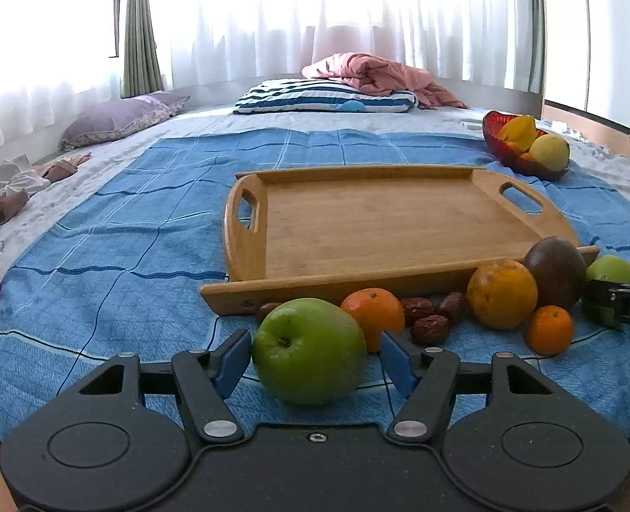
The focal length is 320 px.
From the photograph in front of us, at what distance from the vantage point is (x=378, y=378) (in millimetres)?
175

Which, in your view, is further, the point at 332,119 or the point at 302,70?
the point at 302,70

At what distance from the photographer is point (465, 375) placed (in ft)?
0.291

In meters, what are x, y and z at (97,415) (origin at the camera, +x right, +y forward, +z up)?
(-0.050, 0.055, -0.036)

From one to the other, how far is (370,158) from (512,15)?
177.9cm

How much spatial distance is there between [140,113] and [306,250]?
132.7 centimetres

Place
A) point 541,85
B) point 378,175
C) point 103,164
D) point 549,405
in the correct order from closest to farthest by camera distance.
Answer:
1. point 549,405
2. point 378,175
3. point 103,164
4. point 541,85

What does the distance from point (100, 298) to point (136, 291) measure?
0.038m

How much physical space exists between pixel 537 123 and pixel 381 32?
3.077 feet

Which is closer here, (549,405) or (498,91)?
(549,405)

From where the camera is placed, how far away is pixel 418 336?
0.193 meters

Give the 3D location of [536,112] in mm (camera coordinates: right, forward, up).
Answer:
(1356, 1502, 884)

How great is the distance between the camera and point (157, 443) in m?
0.051

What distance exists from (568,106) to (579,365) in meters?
1.697

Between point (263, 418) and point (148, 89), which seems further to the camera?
point (148, 89)

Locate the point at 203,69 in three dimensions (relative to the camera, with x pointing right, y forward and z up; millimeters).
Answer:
(-616, 1498, 1031)

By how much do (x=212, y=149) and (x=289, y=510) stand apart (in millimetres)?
654

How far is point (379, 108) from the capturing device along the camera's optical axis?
3.568ft

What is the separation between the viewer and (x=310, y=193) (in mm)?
395

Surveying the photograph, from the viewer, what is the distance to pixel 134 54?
1.239m

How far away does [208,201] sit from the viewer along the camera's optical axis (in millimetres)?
385

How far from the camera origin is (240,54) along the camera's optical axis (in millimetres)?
1465

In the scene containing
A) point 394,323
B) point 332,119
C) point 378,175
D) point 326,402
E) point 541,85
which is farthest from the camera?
point 541,85
